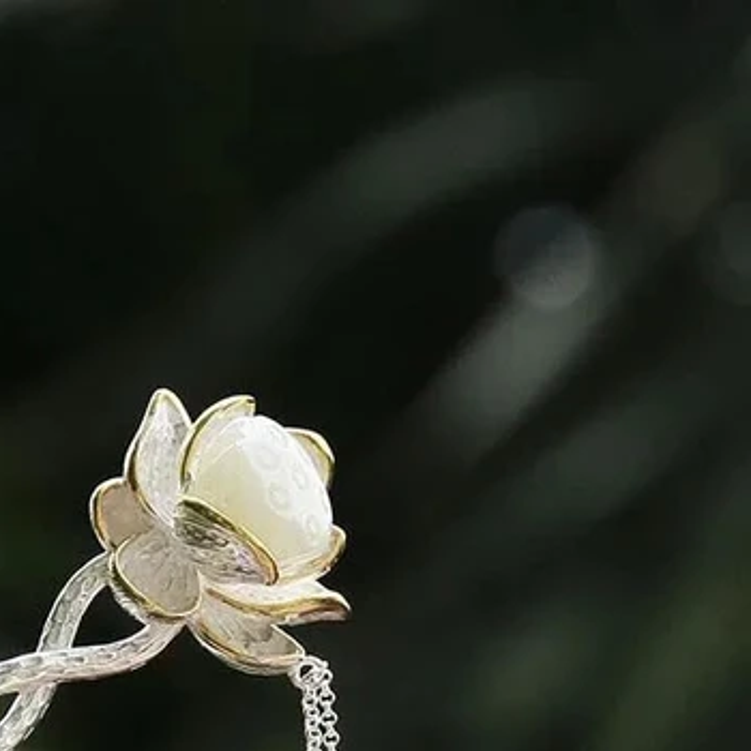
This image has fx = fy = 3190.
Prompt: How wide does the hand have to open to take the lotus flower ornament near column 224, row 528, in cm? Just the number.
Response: 2.0

